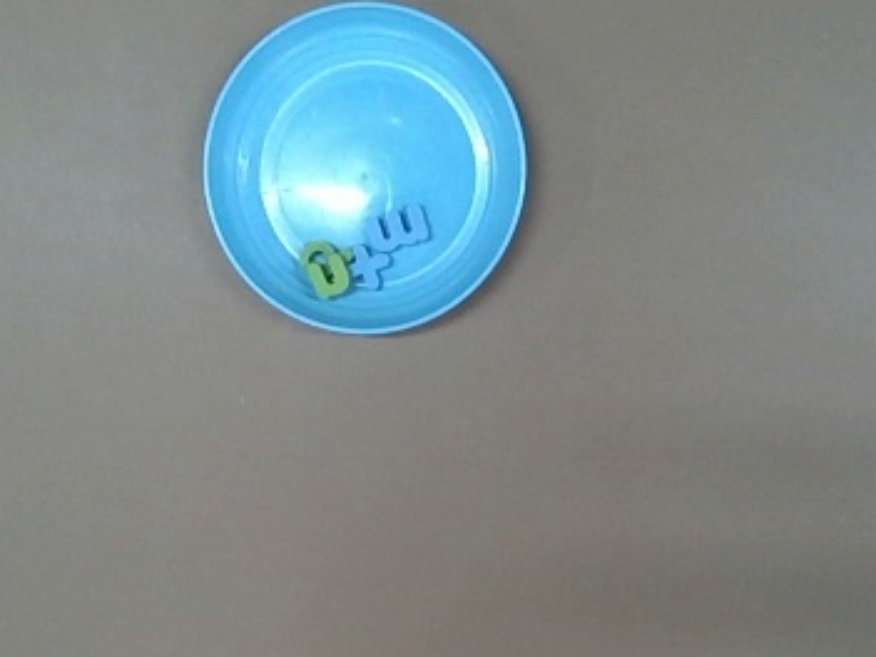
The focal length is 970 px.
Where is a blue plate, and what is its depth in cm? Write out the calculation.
Pixel: (367, 135)
Endpoints: (364, 3), (364, 332)
Size in the image = 332 - 3 = 329 px
Real size ≈ 19.8 cm
Distance from the camera = focal length * real size / size in the image = 970 * 19.8 / 329 = 58.4 cm
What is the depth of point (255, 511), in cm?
65.3
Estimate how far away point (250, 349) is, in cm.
63.6
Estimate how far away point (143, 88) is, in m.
0.614
